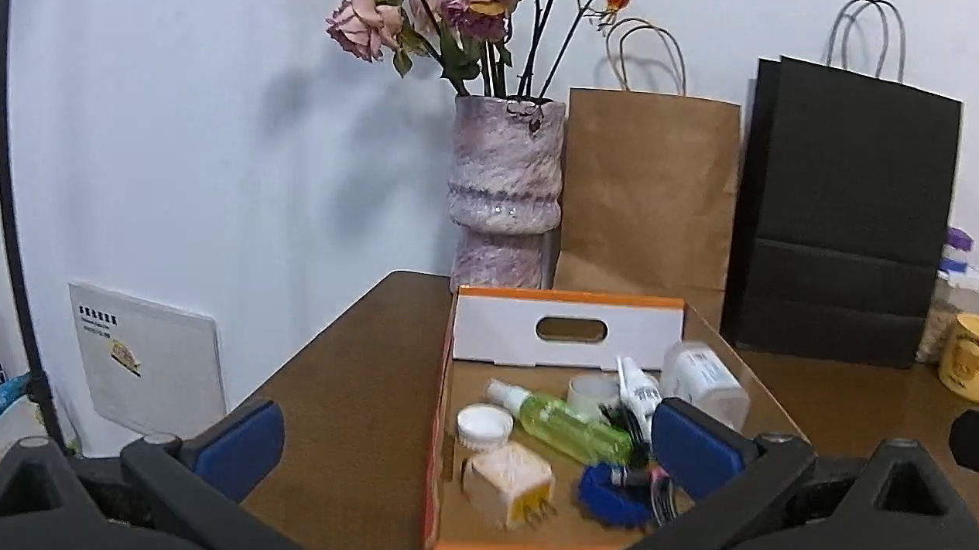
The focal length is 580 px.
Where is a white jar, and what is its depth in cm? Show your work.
Location: (484, 426)
Edge pixels: (456, 426), (513, 426)
Size in pixels = 513 - 456 = 57 px
True size: about 4.2 cm
Distance = focal length * true size / size in pixels = 580 * 4.2 / 57 = 42.7 cm
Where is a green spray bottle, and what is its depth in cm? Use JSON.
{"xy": [562, 418], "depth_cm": 41.1}
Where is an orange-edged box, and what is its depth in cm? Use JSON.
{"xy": [569, 333], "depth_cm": 55.4}
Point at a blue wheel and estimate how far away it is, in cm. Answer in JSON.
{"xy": [608, 494], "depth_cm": 33.2}
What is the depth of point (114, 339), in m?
1.025
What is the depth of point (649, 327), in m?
0.538
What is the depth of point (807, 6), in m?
0.590
